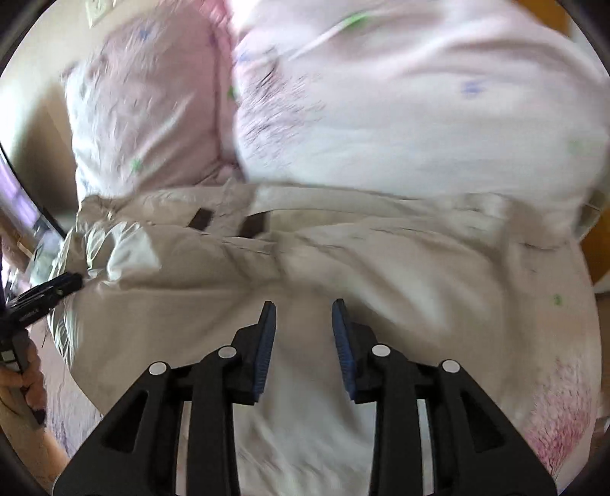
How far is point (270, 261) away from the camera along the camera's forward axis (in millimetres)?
173

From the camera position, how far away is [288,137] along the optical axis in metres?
0.236

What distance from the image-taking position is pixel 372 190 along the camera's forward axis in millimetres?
240

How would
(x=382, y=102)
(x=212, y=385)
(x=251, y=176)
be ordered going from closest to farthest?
(x=212, y=385) < (x=382, y=102) < (x=251, y=176)

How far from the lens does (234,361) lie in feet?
0.246

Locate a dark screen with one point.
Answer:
(23, 206)

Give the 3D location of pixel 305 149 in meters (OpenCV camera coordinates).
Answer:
(0.002, -0.107, 0.237)

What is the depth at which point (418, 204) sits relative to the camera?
8.59 inches

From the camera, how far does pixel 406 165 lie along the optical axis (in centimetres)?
20.7

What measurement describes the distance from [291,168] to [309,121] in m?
0.060

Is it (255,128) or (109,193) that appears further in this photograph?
(109,193)

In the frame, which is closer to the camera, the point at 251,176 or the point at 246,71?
the point at 246,71

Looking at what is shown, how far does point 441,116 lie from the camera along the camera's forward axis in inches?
6.34

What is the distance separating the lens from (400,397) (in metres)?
0.056

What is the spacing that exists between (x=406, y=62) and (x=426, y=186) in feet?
0.417

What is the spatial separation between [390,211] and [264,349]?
0.610 feet

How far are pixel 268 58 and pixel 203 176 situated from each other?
195 millimetres

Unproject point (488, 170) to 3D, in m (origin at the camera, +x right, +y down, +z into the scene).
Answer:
(0.185, -0.080, 0.174)
